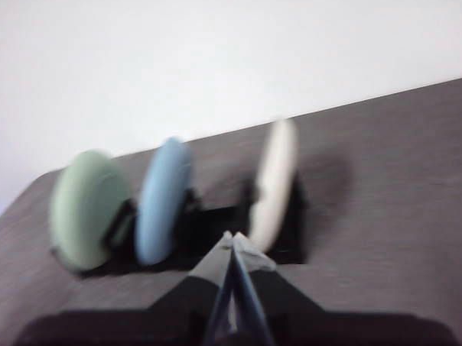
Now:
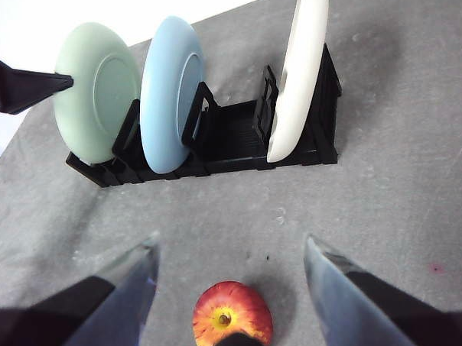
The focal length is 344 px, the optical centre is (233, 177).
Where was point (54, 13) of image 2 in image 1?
[59, 121]
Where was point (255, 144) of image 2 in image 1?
hidden
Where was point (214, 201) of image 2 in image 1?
hidden
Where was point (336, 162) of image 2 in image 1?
[304, 262]
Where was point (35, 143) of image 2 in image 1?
[13, 234]
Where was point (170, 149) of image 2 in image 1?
[162, 242]
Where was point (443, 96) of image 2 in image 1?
[385, 214]
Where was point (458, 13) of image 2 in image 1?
[392, 154]
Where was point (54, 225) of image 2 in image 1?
[23, 316]
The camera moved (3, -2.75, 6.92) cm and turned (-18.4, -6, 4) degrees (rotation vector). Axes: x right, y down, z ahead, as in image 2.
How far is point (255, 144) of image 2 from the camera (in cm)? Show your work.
Match in image 1: hidden, so can't triangulate
Estimated depth ~ 47.1 cm
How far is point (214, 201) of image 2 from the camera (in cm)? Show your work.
Match in image 1: hidden, so can't triangulate
Estimated depth ~ 45.9 cm
